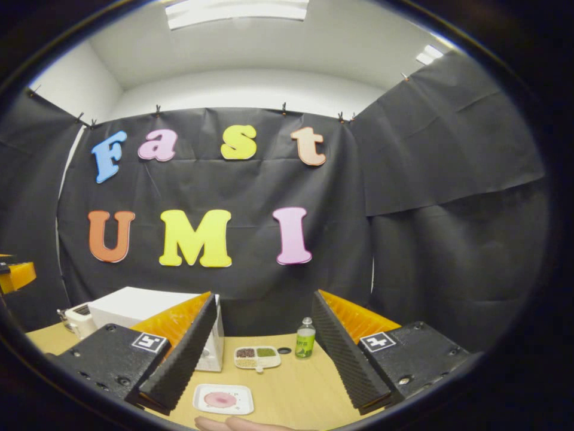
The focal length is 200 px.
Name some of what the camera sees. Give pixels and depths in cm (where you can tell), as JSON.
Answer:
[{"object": "green bottle", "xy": [304, 340], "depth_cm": 50.9}, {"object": "white square plate", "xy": [223, 399]}, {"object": "white divided dish", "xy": [257, 356], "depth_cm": 52.1}, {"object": "microwave oven", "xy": [155, 311]}]

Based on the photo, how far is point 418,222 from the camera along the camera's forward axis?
2.263 feet

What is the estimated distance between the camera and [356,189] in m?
1.016

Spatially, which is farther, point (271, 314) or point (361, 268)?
point (361, 268)

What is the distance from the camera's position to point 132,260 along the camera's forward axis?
68.4 centimetres

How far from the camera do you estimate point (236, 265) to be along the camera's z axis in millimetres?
828

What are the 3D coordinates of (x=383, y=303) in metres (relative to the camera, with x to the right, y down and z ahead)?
(0.506, 0.488, 0.781)

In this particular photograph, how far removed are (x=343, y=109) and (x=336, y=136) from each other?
0.387 meters

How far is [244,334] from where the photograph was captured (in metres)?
0.750

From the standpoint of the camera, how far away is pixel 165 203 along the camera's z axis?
807 millimetres

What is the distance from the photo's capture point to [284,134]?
1028 millimetres

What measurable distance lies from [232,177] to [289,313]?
824 millimetres

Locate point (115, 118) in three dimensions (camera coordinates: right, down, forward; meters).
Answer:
(-1.126, -0.791, 0.736)

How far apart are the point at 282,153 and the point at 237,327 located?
3.428 feet

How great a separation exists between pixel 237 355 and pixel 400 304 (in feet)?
2.436

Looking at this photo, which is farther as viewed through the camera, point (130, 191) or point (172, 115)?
point (172, 115)

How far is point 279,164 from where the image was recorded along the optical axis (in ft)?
3.190
